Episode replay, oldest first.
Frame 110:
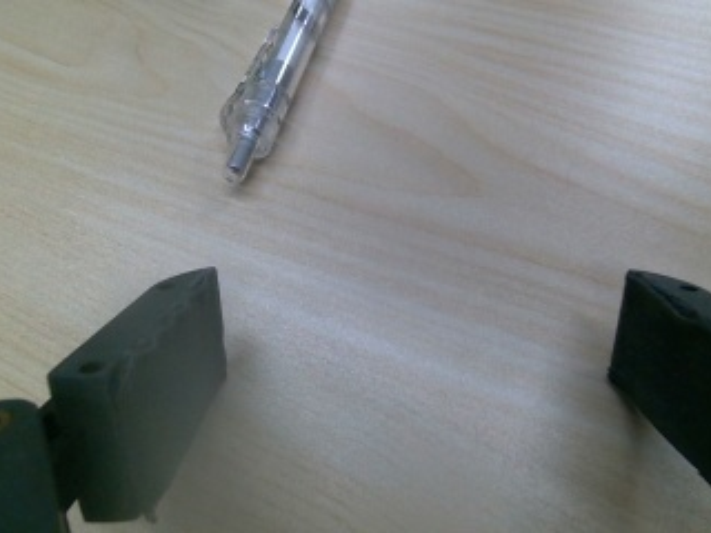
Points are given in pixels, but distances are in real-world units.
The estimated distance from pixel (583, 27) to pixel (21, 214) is 173 mm.
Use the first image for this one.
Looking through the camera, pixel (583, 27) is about 152 mm away.
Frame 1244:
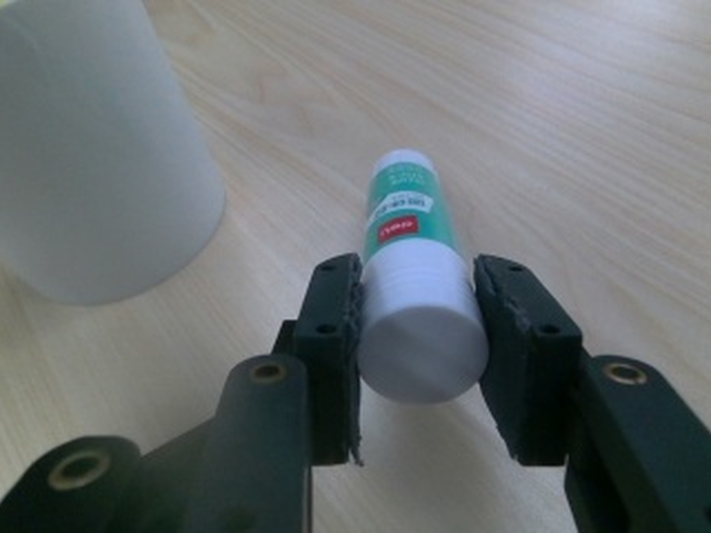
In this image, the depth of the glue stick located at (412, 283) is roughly 92 mm.
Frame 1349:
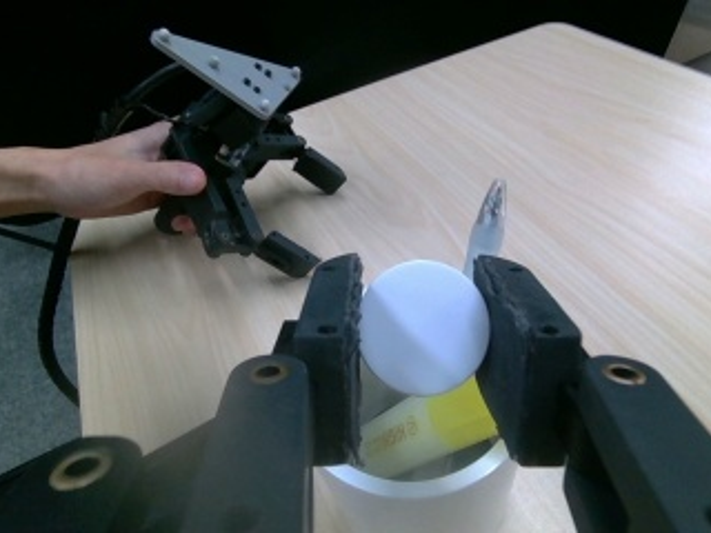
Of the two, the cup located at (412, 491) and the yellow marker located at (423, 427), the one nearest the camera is the cup.
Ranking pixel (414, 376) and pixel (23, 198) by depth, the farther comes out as pixel (23, 198).
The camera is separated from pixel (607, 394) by 63 mm.
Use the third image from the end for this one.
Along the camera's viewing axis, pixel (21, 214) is 125 mm out.
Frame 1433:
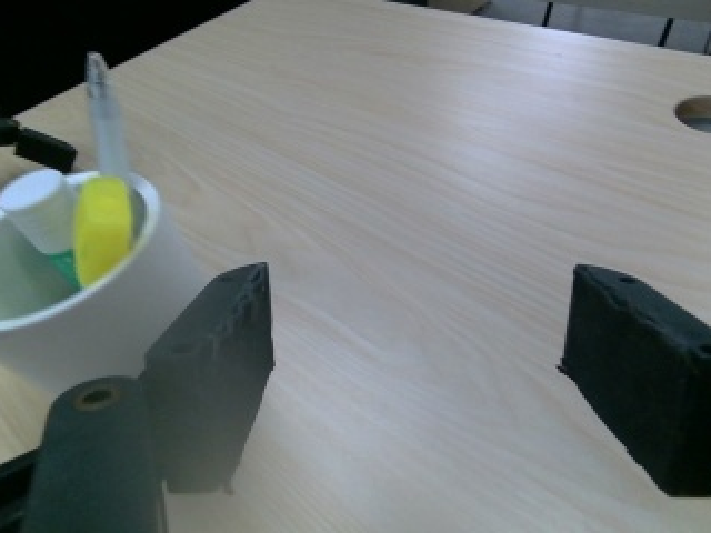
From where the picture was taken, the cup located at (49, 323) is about 162 mm away.
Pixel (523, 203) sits 297 mm from the camera.
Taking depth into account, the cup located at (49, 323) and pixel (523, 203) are 252 mm apart.
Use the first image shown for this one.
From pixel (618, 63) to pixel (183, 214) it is 135 mm.
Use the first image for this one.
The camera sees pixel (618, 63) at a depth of 144 mm.
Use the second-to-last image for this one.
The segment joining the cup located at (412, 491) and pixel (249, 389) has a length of 94 mm.
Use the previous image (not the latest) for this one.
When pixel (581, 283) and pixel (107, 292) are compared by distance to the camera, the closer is pixel (581, 283).
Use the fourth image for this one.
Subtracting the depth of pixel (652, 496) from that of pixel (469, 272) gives 89 mm.
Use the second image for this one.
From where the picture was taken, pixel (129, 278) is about 170 mm away.
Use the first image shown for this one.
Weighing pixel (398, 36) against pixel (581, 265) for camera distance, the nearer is pixel (581, 265).
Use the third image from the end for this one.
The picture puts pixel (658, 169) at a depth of 179 mm.
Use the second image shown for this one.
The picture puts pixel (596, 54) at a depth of 228 mm.
